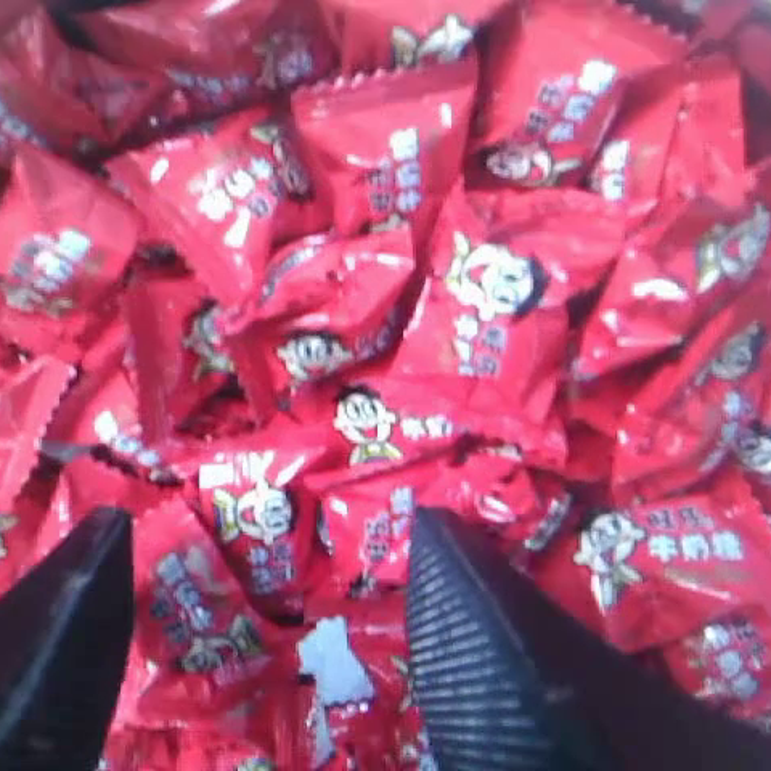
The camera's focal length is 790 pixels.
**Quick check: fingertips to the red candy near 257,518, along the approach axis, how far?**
1.5 centimetres

